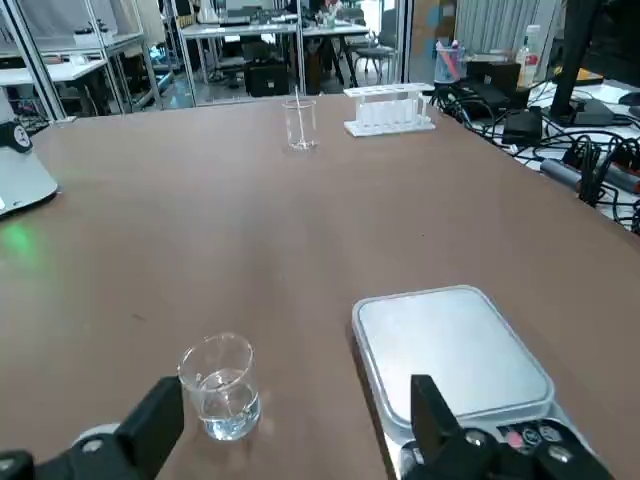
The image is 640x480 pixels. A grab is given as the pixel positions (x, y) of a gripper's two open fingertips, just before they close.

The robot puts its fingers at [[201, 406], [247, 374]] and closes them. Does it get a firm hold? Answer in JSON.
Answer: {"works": false, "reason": "slips"}

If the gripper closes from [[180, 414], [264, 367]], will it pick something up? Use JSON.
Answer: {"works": true}

